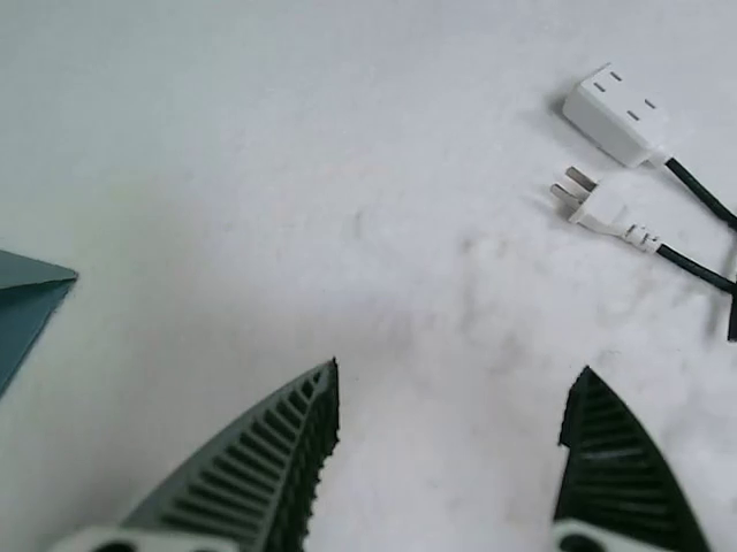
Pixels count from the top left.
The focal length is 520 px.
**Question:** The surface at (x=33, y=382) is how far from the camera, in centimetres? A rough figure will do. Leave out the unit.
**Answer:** 21

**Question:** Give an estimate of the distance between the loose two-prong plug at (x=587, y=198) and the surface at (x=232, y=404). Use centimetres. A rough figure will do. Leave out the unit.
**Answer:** 17

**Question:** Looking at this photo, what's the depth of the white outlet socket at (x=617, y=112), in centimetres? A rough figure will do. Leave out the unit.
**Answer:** 24

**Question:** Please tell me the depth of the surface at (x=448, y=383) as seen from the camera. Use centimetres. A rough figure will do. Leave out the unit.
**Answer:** 20

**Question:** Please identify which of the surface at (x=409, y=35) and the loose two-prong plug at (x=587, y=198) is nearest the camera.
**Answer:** loose two-prong plug at (x=587, y=198)

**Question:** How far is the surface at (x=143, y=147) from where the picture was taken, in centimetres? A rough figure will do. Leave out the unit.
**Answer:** 26

